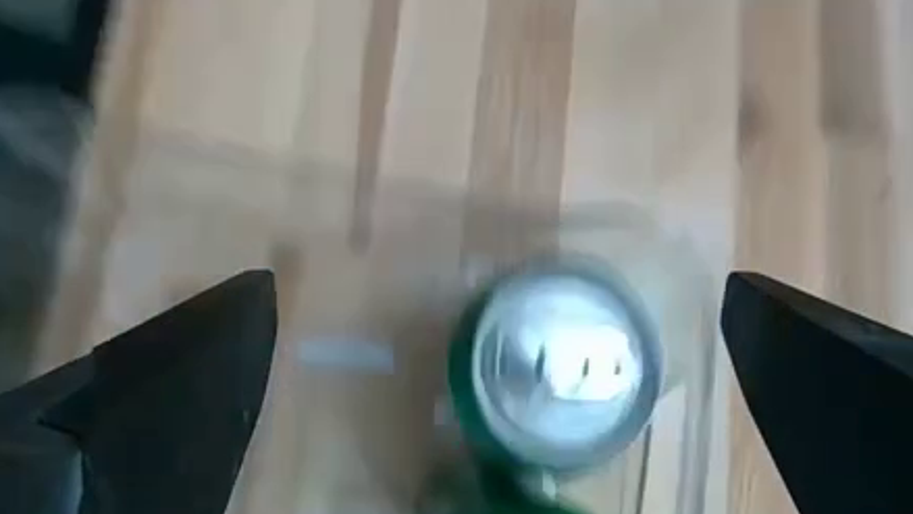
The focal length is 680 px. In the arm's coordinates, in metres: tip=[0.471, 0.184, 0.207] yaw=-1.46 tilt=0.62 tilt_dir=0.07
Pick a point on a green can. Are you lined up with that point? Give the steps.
Green can: at (554, 346)
Going straight down, the gripper lands at: (464, 329)
Offset right in the image ≈ 0.024 m
Offset up in the image ≈ -0.005 m
Image right, in the arm's axes = (cos(yaw), sin(yaw)) = (cos(-1.46), sin(-1.46)) = (0.111, -0.994)
Image up, in the arm's axes = (-sin(yaw), cos(yaw)) = (0.994, 0.111)
Move = offset right * image right + offset up * image up = 0.024 * (0.111, -0.994) + (-0.005) * (0.994, 0.111) = (-0.002, -0.024) m
Target = tip + move = (0.471, 0.184) + (-0.002, -0.024) = (0.469, 0.160) m
Length of the move = sqrt((-0.002)^2 + (-0.024)^2) = 0.024 m
Lined up (within 0.02 m)? 0.024 >= 0.02, so no
